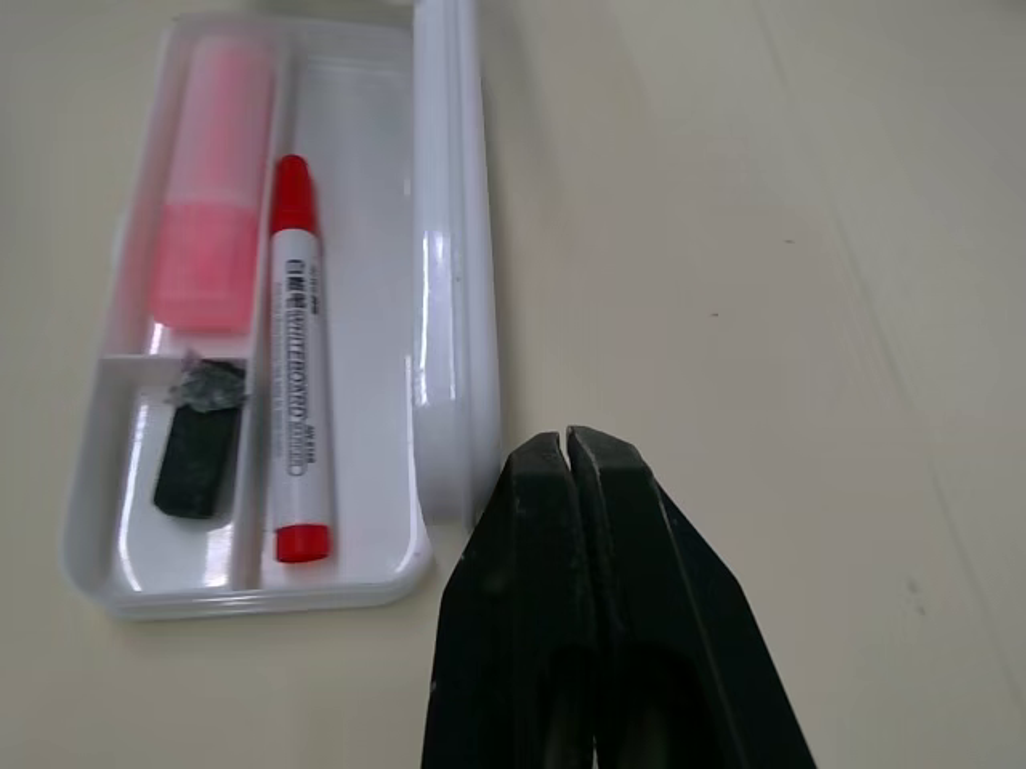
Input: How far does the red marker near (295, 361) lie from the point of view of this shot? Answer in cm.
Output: Roughly 17.2cm
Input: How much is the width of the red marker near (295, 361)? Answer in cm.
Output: Roughly 1.4cm
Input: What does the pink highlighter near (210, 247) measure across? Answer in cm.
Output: Roughly 3.0cm
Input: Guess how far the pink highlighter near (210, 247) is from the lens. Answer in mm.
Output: Roughly 179mm
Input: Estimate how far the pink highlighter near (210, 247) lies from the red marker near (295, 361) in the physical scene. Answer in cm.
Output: Roughly 4.3cm
